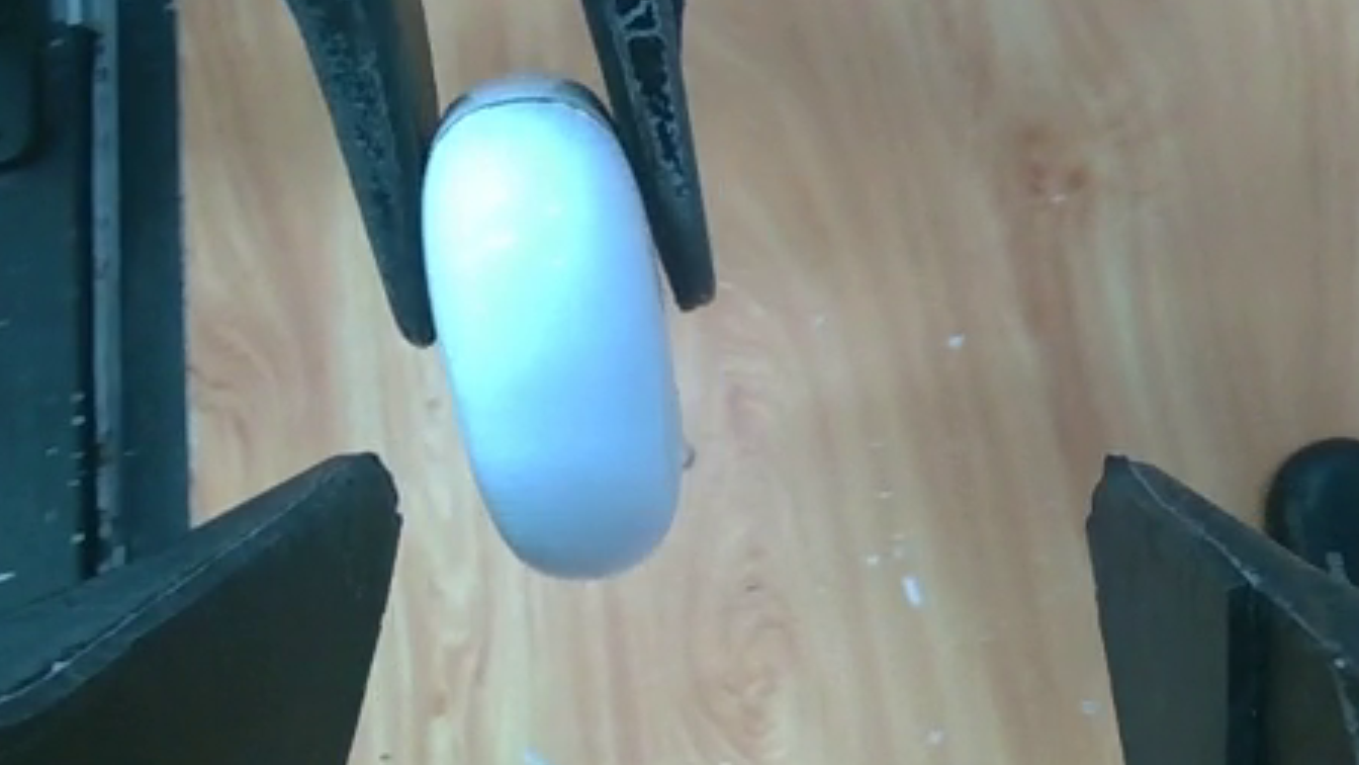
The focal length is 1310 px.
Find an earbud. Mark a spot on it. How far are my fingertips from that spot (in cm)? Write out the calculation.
Where the fingertips would meet: at (726, 497), depth ≈ 14.9 cm
Earbud: at (547, 283), depth ≈ 12.2 cm
Forward = object depth - fingertip depth = 12.2 - 14.9 = -2.7 cm
Right of the fingertips ≈ -1.6 cm
Down from the fingertips ≈ -2.3 cm
Straight-line distance = sqrt(forward^2 + right^2 + down^2) = sqrt((-2.7)^2 + (-1.6)^2 + (-2.3)^2) = 3.9 cm
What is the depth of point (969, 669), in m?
0.34
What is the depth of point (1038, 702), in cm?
34.0
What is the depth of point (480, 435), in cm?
12.7
